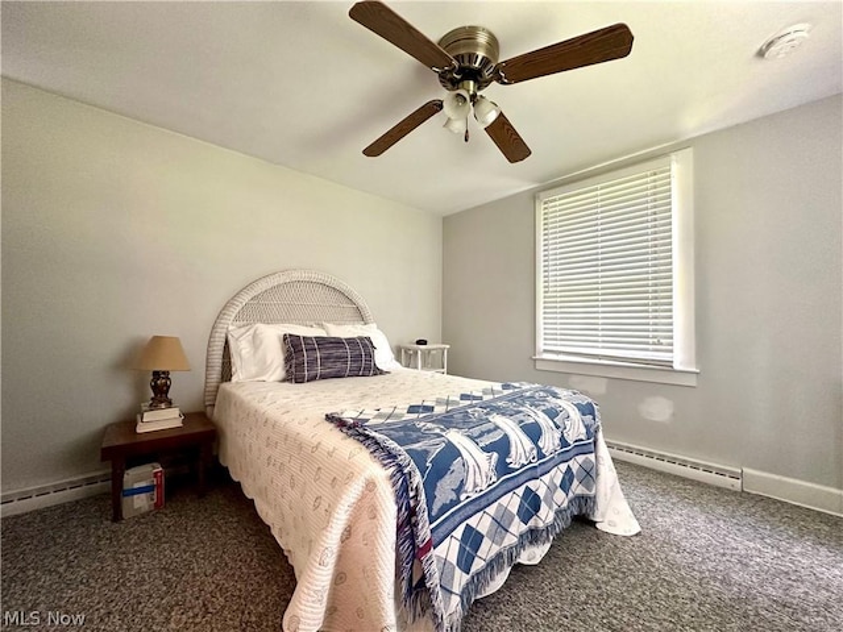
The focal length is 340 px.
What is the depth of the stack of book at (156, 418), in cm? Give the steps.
Edges: (136, 420), (183, 420)
Real size ≈ 29.1 cm
Apparent size = 183 - 136 = 47 px
Distance from the camera = focal length * real size / apparent size = 340 * 29.1 / 47 = 210.5 cm
